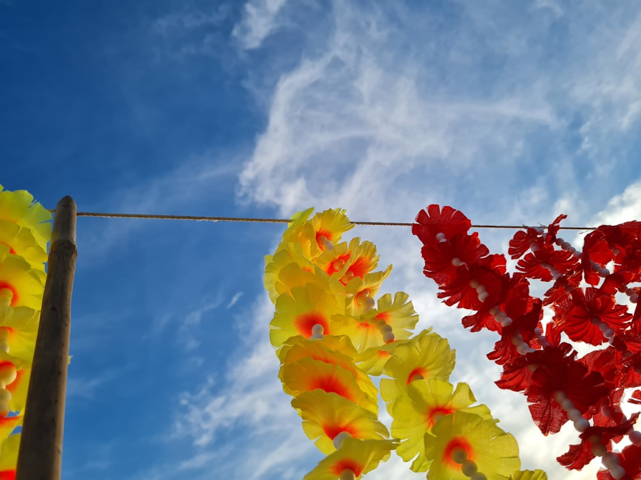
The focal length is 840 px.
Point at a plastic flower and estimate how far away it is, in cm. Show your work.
Pixel: (427, 414)
Endpoints: (397, 448), (466, 383)
Apparent size = √((466 − 397)² + (448 − 383)²) = 95 px
True size ≈ 7.2 cm
Distance = focal length × true size / apparent size = 840 × 7.2 / 95 = 63.7 cm
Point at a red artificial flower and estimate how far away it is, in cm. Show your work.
Pixel: (590, 315)
Endpoints: (554, 315), (631, 315)
Apparent size = 631 − 554 = 77 px
True size ≈ 7.5 cm
Distance = focal length × true size / apparent size = 840 × 7.5 / 77 = 81.8 cm
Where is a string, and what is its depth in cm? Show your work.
Pixel: (283, 220)
Endpoints: (49, 208), (595, 228)
Apparent size = √((595 − 49)² + (228 − 208)²) = 546 px
True size ≈ 56.7 cm
Distance = focal length × true size / apparent size = 840 × 56.7 / 546 = 87.2 cm
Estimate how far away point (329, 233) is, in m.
0.855
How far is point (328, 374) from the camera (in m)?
0.643
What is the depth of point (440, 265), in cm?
82.6
